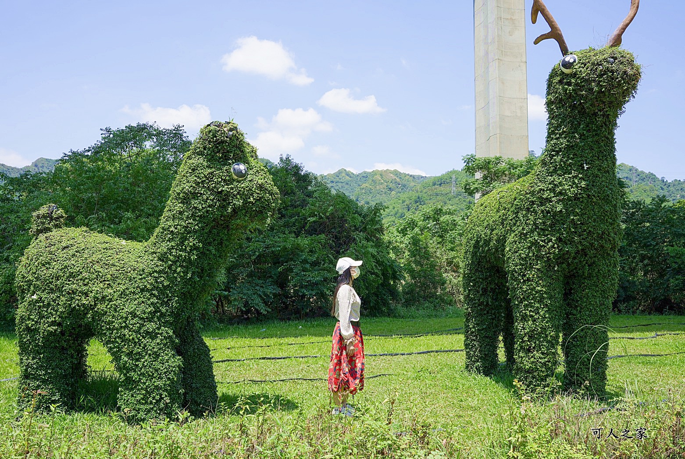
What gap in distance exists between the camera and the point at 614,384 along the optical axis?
6844mm

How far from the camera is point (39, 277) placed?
5277 millimetres

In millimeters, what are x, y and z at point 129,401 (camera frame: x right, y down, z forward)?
(-2064, 1665, 4711)

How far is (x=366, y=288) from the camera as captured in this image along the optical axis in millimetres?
16062

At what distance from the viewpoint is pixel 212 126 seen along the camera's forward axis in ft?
16.7

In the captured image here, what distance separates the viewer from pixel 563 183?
5539 millimetres

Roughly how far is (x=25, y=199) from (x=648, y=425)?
14.1m

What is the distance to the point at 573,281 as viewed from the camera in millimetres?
5746

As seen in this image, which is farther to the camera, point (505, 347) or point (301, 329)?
point (301, 329)

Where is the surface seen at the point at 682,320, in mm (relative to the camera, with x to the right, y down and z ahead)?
(10242, 2754, 14664)

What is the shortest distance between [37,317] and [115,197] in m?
7.80

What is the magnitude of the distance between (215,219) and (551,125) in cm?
404

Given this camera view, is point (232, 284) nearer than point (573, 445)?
No

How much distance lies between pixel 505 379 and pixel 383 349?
11.8ft

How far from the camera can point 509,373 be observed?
713 cm

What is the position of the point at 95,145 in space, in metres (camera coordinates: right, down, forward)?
(-9.59, -3.26, 18.89)

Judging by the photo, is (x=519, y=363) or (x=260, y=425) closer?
(x=260, y=425)

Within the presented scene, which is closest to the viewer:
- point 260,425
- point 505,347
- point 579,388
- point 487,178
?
point 260,425

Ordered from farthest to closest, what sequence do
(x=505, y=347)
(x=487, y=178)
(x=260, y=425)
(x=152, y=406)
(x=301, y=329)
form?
(x=487, y=178), (x=301, y=329), (x=505, y=347), (x=152, y=406), (x=260, y=425)

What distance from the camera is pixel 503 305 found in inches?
274

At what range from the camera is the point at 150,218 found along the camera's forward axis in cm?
1212

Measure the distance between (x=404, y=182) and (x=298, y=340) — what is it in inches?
2620

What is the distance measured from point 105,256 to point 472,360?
516 cm
